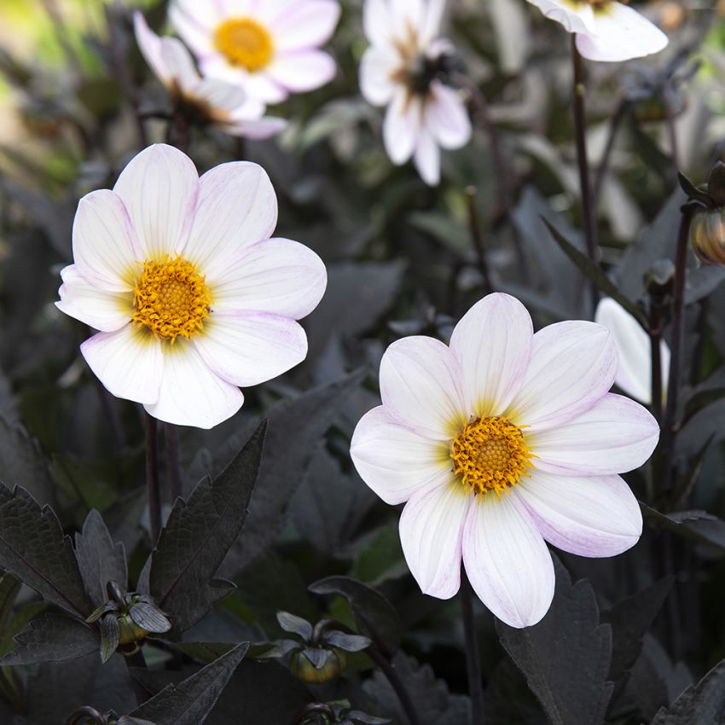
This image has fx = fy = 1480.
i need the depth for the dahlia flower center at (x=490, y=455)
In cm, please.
38.9 cm.

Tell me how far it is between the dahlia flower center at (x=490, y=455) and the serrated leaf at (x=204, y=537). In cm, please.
7.8 cm.

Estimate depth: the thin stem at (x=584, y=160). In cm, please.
47.3 cm.

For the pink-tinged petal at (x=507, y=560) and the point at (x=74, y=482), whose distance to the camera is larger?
The point at (x=74, y=482).

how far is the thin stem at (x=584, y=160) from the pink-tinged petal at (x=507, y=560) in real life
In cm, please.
15.2 cm.

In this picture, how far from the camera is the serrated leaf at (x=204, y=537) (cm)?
38.6 cm.

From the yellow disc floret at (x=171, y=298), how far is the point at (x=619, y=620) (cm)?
16.0 cm.

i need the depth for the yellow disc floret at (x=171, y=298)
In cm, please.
39.8 cm.

